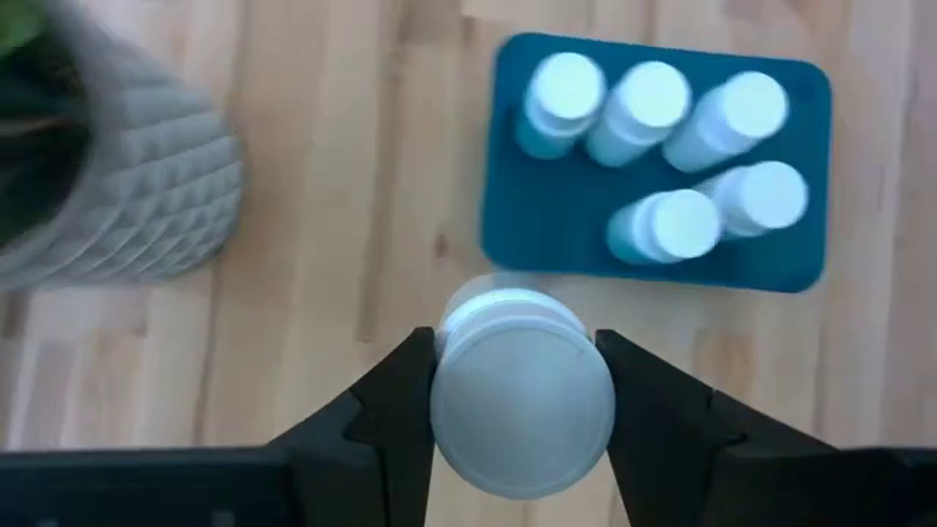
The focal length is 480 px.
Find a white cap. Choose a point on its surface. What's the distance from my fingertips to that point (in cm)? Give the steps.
Where the fingertips would meet: at (516, 351), depth ≈ 11.0 cm
White cap: at (567, 85), depth ≈ 24.3 cm
Ahead = object depth − fingertip depth = 24.3 − 11.0 = 13.3 cm
Right of the fingertips ≈ 3.9 cm
Down from the fingertips ≈ -11.3 cm
Distance = √(ahead² + right² + down²) = √(13.3² + 3.9² + (-11.3)²) = 17.9 cm
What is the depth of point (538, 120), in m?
0.258
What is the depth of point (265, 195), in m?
0.308
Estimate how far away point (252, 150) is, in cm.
30.9
